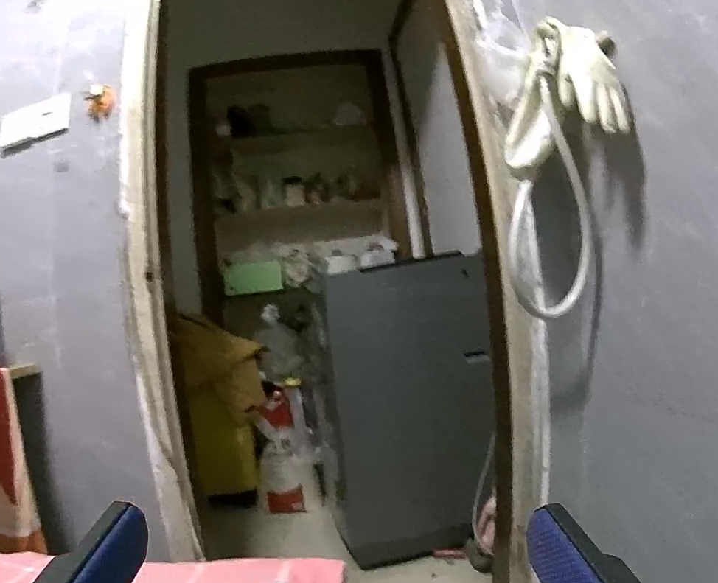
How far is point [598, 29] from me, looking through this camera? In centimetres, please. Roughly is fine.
63 centimetres, roughly.
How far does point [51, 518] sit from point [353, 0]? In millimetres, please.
It comes to 2152 millimetres.
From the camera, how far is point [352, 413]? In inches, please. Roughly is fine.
The depth is 45 inches.
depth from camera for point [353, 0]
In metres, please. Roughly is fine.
About 1.74 metres from the camera.
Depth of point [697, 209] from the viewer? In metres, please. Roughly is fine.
It's 0.50 metres away.
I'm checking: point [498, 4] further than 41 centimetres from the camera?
yes
